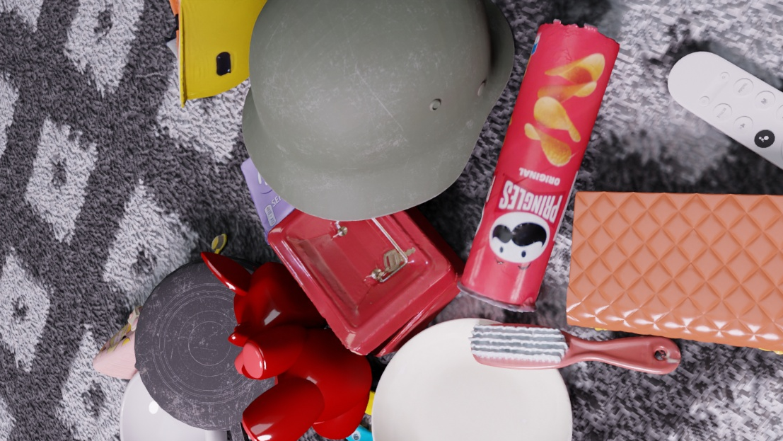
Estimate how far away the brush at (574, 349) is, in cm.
54.6
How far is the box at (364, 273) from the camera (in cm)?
64.3
